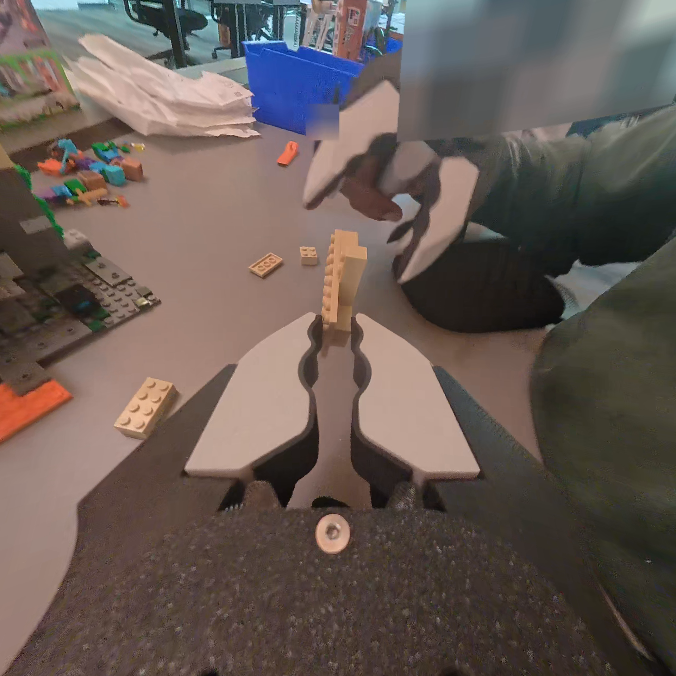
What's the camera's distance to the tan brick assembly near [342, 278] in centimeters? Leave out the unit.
13.2
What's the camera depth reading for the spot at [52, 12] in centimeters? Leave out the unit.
338.7
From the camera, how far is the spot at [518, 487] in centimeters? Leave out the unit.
6.0
